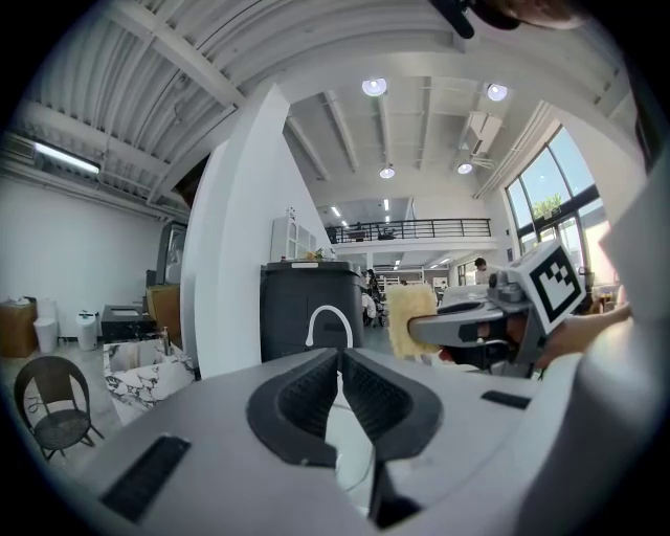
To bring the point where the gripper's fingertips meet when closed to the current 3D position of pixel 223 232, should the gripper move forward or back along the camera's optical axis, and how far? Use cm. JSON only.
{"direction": "forward", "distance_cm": 45.4}

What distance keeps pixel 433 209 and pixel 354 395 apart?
6772 mm

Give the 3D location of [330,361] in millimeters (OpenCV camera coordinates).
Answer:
(-4, 60, 91)

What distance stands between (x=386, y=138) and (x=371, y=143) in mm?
636

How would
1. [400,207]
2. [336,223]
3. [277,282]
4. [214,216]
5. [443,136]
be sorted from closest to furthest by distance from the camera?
[214,216] < [277,282] < [443,136] < [400,207] < [336,223]

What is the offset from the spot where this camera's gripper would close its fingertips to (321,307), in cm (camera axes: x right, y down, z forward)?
(-6.2, 9.3, 46.1)

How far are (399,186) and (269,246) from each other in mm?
5545

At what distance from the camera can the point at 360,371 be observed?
84 mm

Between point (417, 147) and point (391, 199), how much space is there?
223.6 cm

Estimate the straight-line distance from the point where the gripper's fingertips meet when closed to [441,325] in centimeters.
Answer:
10.4

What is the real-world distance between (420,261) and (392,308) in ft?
22.55

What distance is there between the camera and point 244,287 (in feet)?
2.19

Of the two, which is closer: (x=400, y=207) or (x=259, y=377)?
(x=259, y=377)

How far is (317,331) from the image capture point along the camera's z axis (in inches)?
29.51

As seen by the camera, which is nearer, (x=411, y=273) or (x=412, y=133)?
(x=412, y=133)

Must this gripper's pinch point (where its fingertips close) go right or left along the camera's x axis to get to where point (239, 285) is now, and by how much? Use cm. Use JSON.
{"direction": "left", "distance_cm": 44.7}

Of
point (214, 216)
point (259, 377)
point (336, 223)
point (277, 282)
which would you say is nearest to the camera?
point (259, 377)

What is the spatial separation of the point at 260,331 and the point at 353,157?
645.5cm

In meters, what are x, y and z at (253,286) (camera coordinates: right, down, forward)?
(-0.410, 0.090, 0.723)

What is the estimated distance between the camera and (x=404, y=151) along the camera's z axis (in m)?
4.75

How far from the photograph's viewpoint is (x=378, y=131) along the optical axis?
4237 millimetres

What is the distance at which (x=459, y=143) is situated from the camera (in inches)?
141.30

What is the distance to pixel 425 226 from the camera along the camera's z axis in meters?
5.39

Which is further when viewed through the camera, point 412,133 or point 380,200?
point 380,200

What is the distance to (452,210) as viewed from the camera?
498.9 cm

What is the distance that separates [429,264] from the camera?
19.996ft

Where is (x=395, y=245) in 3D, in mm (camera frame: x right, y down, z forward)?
(2190, -849, 5616)
